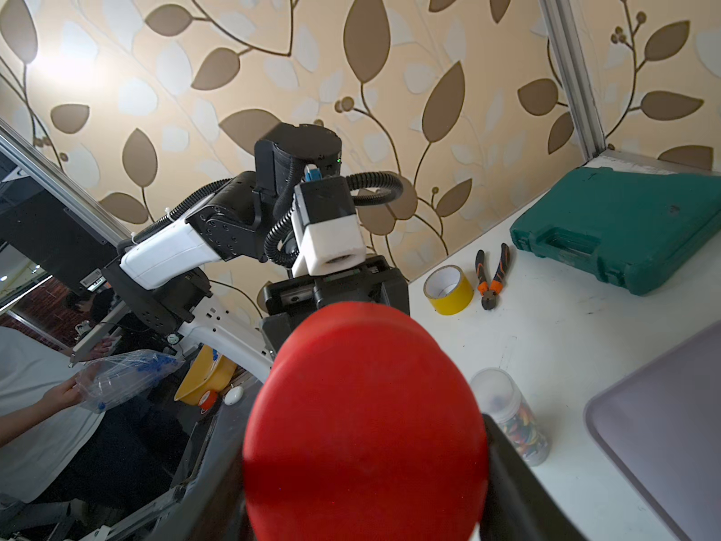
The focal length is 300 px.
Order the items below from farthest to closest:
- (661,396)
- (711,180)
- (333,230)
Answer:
1. (711,180)
2. (661,396)
3. (333,230)

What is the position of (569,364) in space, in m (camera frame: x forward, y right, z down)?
(0.424, 0.289, 0.120)

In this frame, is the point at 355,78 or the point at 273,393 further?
the point at 355,78

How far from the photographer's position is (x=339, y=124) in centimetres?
66.3

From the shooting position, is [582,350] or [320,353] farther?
[582,350]

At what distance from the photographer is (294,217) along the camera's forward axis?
0.632 ft

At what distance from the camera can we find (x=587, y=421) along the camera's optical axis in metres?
0.366

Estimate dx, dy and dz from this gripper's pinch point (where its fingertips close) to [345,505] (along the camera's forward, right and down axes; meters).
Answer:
(-0.021, -0.003, 0.005)

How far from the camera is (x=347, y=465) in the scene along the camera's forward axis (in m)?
0.075

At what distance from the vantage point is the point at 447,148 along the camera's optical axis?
69.9cm

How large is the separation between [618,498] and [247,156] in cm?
78.3

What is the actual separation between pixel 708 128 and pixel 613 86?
0.180 m

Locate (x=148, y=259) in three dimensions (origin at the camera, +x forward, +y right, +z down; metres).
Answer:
(0.372, -0.264, -0.013)

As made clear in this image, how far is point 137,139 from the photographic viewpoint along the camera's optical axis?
65.4cm

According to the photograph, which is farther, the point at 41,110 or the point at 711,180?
the point at 41,110

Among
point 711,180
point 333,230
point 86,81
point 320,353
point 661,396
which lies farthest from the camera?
point 86,81

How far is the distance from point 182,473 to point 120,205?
668mm

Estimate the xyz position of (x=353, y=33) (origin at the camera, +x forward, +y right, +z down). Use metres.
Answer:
(0.592, -0.015, -0.439)

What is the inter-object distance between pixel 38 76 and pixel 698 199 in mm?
1152

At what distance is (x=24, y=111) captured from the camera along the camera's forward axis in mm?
620

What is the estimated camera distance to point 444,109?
66.4 centimetres

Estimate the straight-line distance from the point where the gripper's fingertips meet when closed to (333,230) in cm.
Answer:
10.5

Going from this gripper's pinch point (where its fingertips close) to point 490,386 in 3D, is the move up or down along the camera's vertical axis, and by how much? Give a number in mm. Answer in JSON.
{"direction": "down", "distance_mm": 72}

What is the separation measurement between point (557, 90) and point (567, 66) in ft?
0.150

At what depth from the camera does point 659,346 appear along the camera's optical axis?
375mm

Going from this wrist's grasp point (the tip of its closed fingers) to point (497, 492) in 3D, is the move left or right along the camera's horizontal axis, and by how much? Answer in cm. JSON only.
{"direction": "right", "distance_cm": 3.6}

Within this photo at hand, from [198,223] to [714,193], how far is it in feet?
2.113
